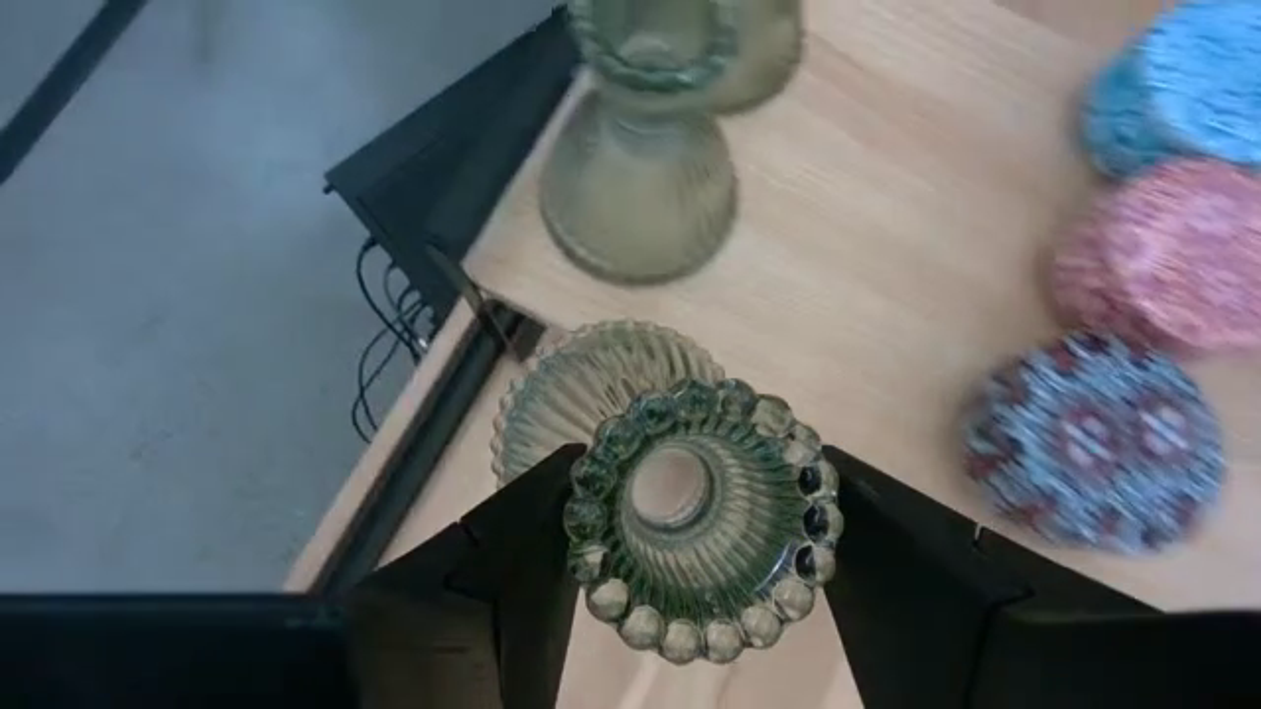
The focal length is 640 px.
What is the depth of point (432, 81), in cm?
131.4
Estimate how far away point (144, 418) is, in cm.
114.5
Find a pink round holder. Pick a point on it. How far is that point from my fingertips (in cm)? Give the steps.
Where the fingertips would meet: pixel (695, 473), depth ≈ 11.0 cm
Pink round holder: pixel (1157, 262), depth ≈ 18.7 cm
Ahead = object depth − fingertip depth = 18.7 − 11.0 = 7.7 cm
Right of the fingertips ≈ 14.5 cm
Down from the fingertips ≈ -4.8 cm
Total distance = √(ahead² + right² + down²) = √(7.7² + 14.5² + (-4.8)²) = 17.1 cm
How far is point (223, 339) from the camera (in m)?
1.178
